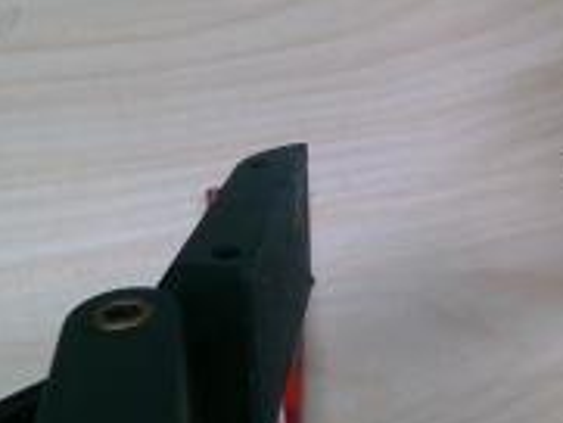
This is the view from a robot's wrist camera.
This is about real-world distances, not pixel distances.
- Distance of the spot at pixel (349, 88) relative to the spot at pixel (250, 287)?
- About 15.9 cm, straight-line.
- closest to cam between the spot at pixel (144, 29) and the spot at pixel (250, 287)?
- The spot at pixel (250, 287) is nearer the lens.
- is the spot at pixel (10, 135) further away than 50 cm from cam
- No
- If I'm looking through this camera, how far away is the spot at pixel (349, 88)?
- Close to 22.4 cm.
